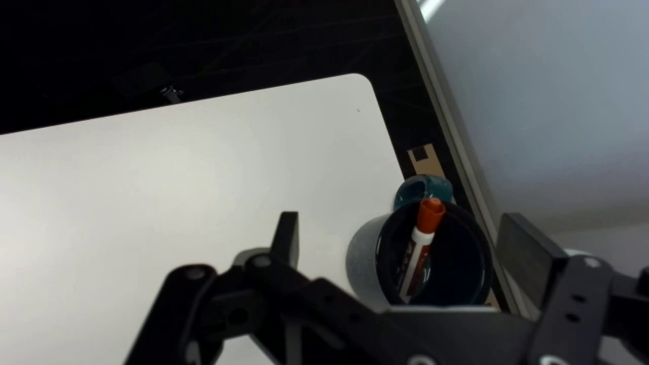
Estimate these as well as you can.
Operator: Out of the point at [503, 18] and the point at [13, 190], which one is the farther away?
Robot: Farther: the point at [503, 18]
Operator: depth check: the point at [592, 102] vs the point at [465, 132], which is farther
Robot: The farther one is the point at [465, 132].
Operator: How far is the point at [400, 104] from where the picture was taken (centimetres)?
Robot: I'd say 136.5 cm.
